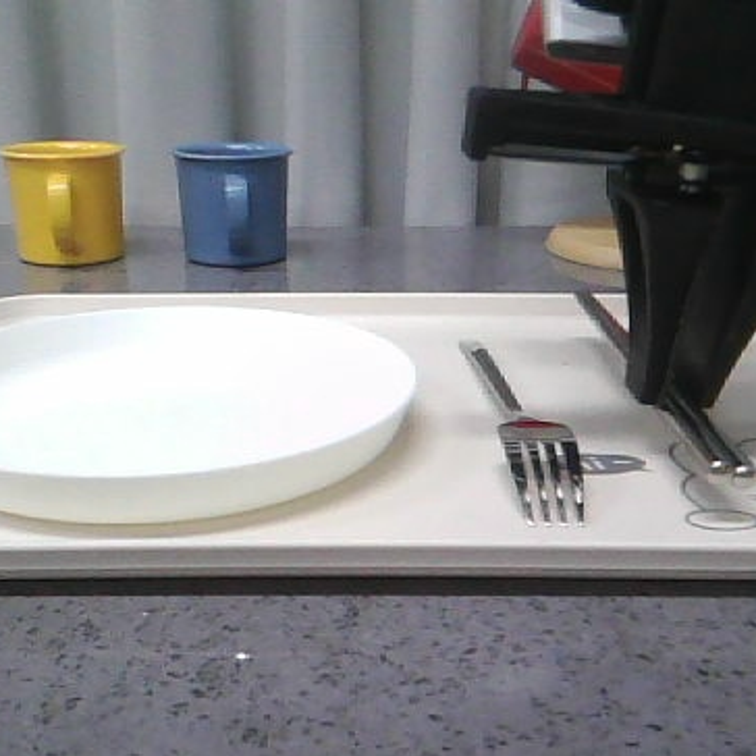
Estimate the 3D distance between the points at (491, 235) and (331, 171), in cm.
15.5
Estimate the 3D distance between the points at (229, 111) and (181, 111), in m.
0.070
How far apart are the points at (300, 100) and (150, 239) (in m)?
0.151
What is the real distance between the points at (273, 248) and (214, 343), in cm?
21.5
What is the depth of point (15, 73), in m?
0.740
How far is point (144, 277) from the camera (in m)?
0.786
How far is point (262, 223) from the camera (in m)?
0.629
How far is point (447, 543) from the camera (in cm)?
26.0
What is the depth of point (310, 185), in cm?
75.6
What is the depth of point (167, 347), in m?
0.445
